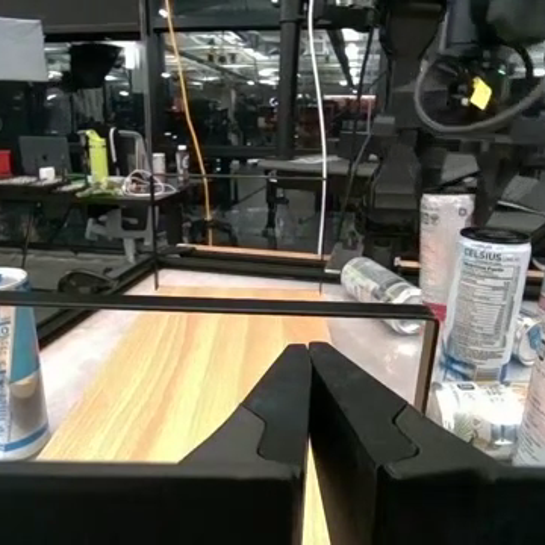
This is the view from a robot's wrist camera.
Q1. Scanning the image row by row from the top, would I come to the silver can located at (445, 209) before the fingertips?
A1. yes

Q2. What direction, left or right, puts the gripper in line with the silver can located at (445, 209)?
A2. right

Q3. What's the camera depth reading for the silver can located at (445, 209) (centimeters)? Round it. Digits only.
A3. 45

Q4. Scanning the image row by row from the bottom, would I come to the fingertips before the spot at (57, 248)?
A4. yes

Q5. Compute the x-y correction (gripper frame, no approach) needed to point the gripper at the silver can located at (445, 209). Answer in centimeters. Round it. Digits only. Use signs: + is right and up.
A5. 16, -4

